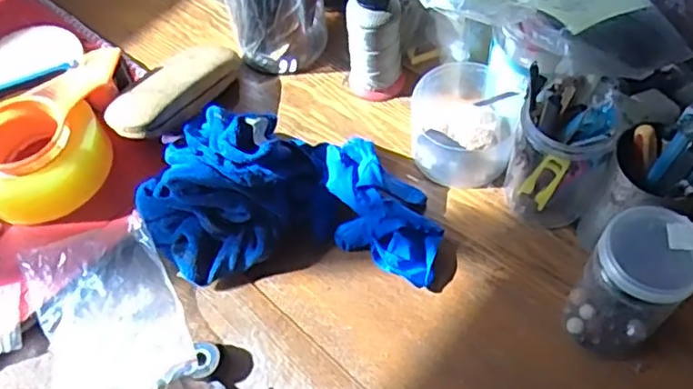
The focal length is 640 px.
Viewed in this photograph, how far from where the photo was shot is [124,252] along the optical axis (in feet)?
1.80

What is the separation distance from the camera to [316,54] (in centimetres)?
68.6

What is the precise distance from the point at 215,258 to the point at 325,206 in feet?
0.34

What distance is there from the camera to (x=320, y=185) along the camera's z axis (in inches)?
21.88

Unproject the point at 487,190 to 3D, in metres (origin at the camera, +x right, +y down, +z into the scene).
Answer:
(0.129, -0.004, 0.585)

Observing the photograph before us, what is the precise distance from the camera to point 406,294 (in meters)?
0.54

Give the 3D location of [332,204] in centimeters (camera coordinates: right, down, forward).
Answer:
(-1.2, 0.9, 55.7)

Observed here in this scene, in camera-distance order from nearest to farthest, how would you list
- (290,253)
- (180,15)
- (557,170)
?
1. (557,170)
2. (290,253)
3. (180,15)

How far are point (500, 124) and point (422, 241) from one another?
0.14 meters

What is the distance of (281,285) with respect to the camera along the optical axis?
545 mm

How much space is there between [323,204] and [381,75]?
149 mm

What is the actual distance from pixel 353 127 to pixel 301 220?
13.0 centimetres

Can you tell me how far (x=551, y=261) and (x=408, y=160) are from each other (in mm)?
159

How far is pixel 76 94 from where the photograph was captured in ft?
1.92

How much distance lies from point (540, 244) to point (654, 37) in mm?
188

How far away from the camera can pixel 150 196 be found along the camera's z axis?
21.55 inches

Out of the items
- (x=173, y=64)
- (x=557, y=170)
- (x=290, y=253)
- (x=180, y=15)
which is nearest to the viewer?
(x=557, y=170)

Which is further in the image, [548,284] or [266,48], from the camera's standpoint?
[266,48]

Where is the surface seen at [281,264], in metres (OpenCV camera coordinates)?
(-0.056, 0.060, 0.551)

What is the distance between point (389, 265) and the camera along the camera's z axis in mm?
526

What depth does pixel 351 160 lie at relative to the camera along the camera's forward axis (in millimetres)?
552

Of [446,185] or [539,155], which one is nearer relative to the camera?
[539,155]

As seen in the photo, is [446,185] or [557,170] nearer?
[557,170]
